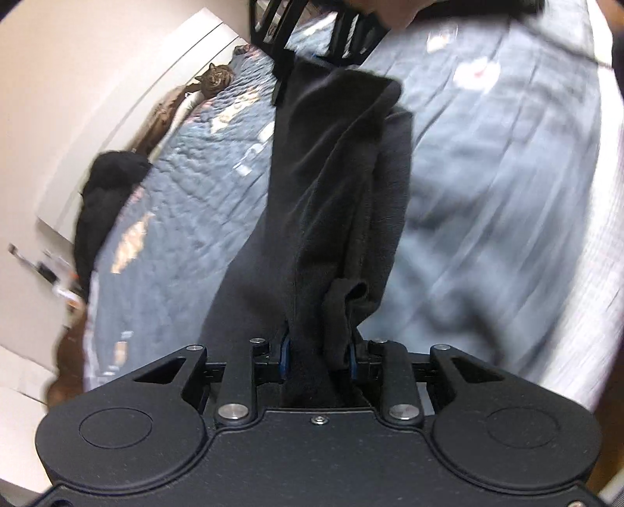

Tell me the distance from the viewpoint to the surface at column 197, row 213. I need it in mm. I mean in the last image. About 516 millimetres.
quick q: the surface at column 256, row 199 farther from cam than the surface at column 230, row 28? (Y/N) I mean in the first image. N.
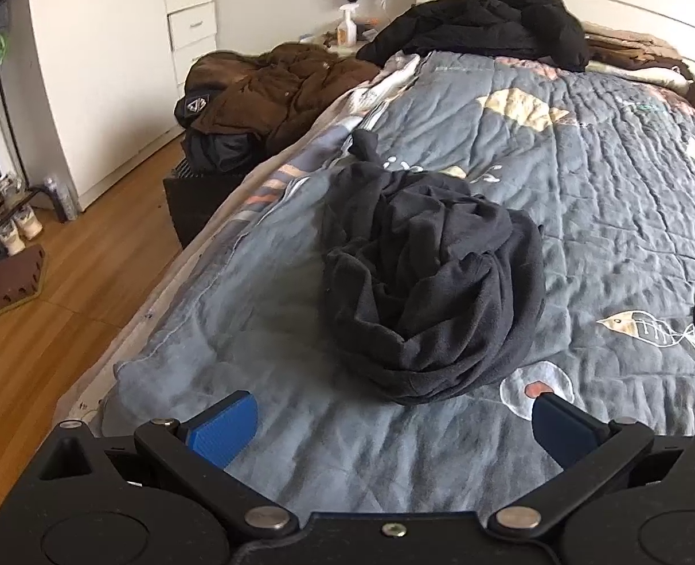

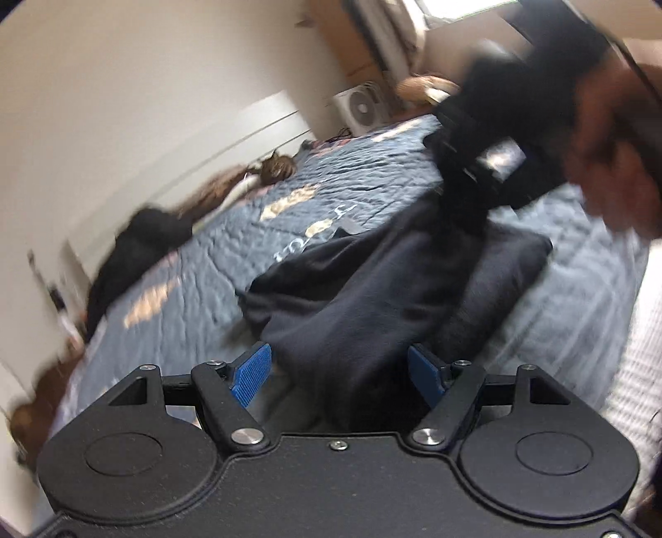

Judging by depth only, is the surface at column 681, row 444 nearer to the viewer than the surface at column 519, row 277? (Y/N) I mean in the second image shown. Y.
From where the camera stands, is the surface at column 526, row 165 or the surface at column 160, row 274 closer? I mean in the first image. The surface at column 526, row 165.
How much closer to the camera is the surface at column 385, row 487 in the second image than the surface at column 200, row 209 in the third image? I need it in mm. 1096 millimetres.
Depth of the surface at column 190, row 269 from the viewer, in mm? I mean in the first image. About 425 millimetres.
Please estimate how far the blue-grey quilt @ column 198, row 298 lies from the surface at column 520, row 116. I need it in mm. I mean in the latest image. About 605 millimetres.
